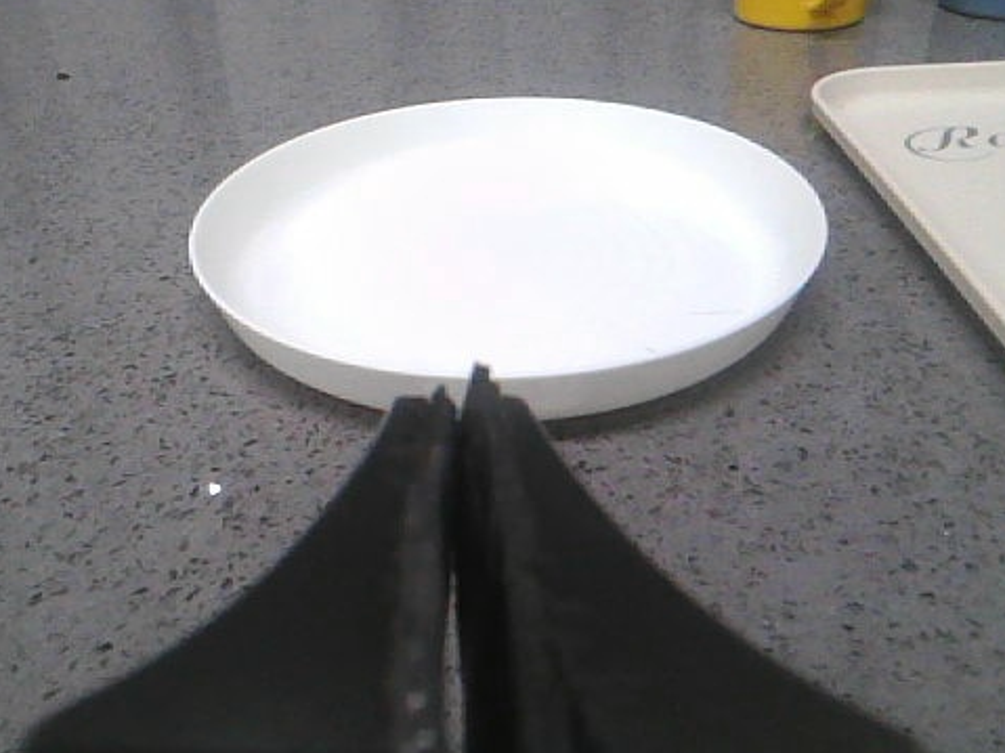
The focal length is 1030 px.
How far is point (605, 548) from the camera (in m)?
0.085
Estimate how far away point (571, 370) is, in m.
0.231
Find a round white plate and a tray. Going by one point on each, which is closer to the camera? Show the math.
Round white plate: at (603, 252), depth ≈ 31.9 cm
Tray: at (999, 162), depth ≈ 36.4 cm
Compare the depths: 31.9 < 36.4
Answer: round white plate
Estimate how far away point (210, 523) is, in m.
0.219
